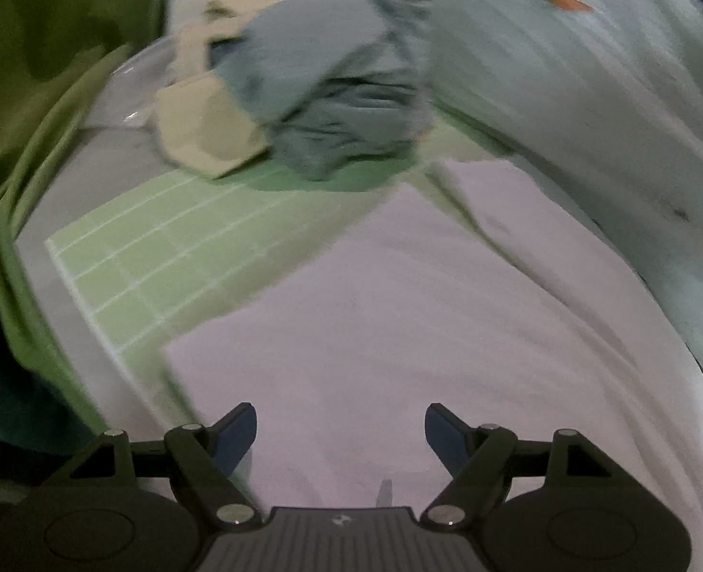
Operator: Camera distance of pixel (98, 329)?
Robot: 19.8 centimetres
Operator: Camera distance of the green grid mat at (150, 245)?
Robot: 24.9 centimetres
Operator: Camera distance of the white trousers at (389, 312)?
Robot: 27.1 centimetres
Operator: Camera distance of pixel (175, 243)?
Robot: 25.6 centimetres
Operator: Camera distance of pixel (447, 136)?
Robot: 51.5 centimetres
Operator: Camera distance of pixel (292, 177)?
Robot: 34.0 centimetres
